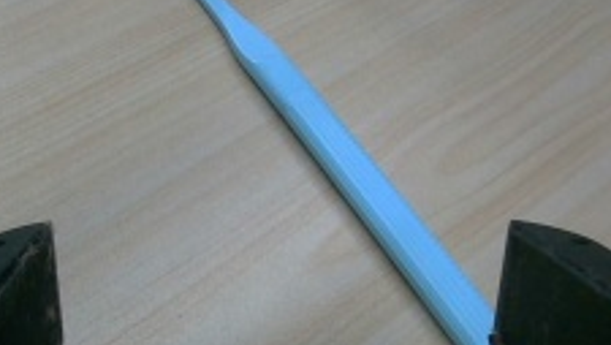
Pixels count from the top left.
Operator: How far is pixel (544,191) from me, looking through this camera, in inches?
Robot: 6.9 inches
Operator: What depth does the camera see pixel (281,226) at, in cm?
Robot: 15.2 centimeters
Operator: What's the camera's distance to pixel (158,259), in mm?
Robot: 140 millimeters
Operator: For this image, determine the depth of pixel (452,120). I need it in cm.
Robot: 18.6 centimeters
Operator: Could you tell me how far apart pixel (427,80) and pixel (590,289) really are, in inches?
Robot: 4.9 inches
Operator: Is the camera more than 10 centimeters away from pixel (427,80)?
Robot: yes
